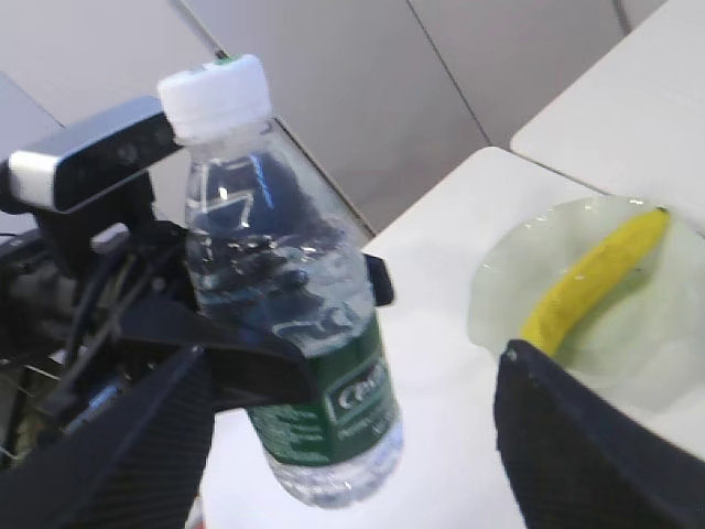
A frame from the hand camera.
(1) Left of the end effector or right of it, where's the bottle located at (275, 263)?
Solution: left
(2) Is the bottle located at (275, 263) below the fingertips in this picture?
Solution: no
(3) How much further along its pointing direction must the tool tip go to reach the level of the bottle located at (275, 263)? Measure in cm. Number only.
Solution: 5.8
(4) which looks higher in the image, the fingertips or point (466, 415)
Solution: the fingertips
